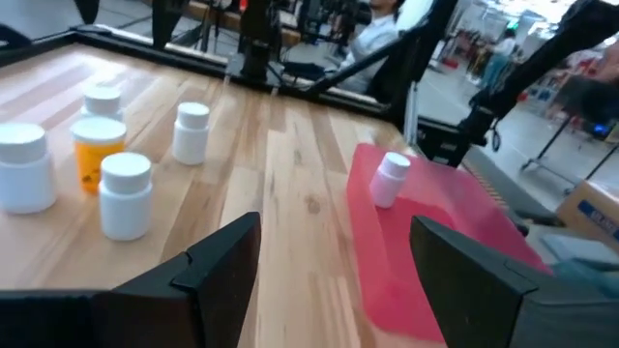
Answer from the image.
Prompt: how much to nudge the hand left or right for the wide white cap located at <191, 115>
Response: 15.3 cm to the left

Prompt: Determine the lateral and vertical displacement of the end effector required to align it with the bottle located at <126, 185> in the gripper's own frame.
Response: 16.0 cm to the left / 3.7 cm down

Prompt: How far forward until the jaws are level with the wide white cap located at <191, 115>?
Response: ~27.5 cm

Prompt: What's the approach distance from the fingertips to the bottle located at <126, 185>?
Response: ~13.6 cm

